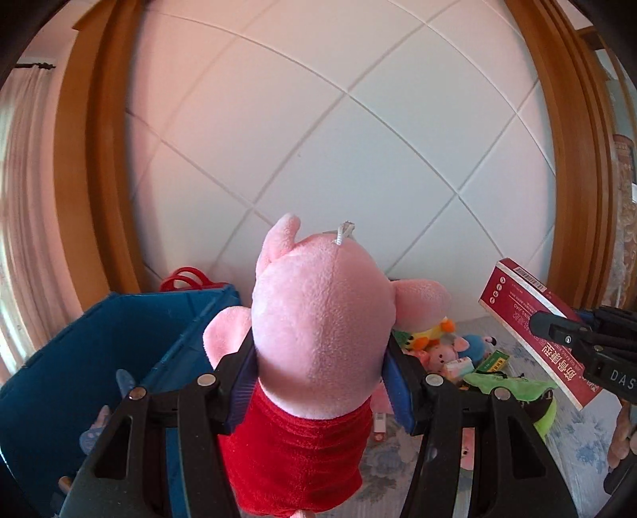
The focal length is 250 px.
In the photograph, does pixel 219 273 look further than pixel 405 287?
Yes

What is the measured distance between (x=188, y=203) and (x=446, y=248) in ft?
2.412

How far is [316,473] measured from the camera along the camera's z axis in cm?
11.0

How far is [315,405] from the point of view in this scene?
0.324 feet

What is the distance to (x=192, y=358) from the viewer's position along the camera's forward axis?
301 mm

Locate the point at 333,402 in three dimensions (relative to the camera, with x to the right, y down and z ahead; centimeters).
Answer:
(0.7, 5.9, 9.9)

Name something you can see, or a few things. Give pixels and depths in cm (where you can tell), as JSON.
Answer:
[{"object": "white tiled wall", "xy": [358, 140], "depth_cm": 53.6}, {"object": "blue bin", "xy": [80, 359]}, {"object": "pink pig plush", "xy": [319, 319], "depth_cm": 9.3}]

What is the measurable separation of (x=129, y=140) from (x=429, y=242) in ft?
3.205

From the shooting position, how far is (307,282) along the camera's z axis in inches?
3.87

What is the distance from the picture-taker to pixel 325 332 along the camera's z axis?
0.305 feet

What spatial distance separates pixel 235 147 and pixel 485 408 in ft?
2.200

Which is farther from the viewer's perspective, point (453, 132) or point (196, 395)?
point (453, 132)

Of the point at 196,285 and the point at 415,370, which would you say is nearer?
the point at 415,370

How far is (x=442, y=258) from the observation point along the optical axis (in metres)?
0.627

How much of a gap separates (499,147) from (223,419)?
807 millimetres

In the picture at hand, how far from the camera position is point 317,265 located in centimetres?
10.1

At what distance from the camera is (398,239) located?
2.036 ft

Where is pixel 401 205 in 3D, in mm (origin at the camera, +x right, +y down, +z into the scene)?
(214, -166, 588)
